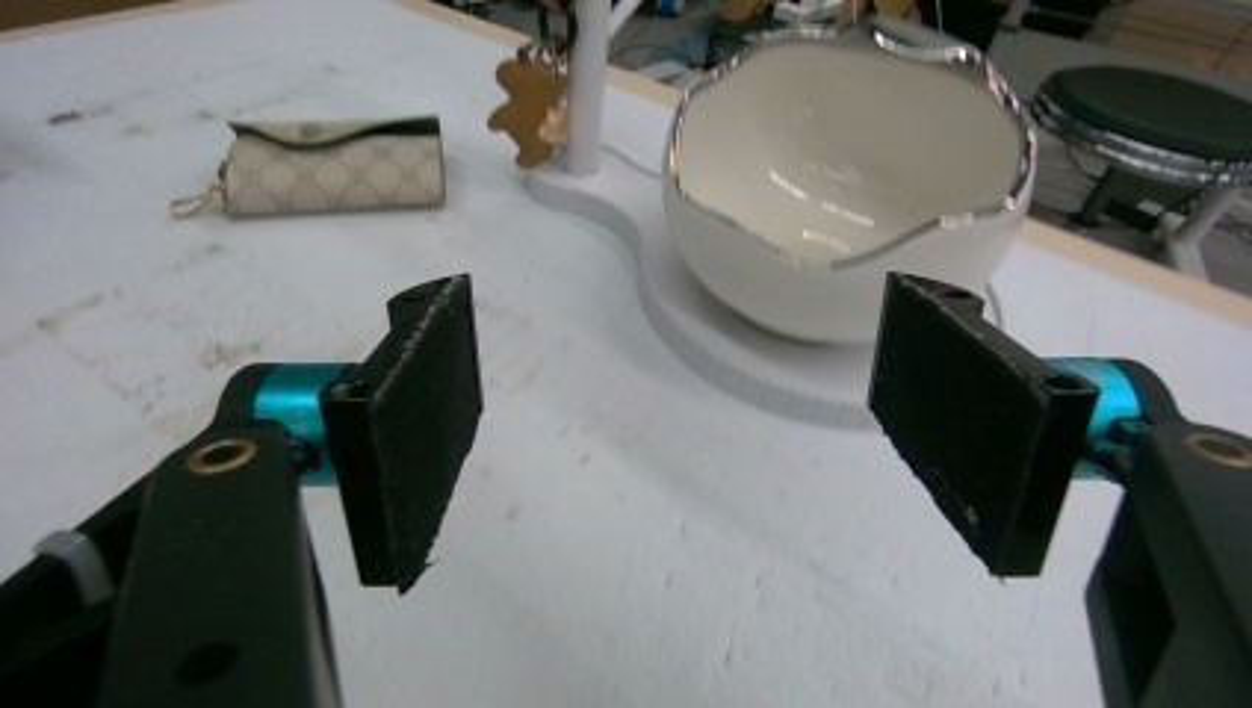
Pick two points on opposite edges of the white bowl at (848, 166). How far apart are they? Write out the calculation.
True size ≈ 12.0 cm
Edge pixels: (665, 184), (1032, 184)
Size in pixels = 1032 − 665 = 367 px
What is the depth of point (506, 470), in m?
0.22
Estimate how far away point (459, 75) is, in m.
0.46
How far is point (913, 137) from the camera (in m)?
0.26
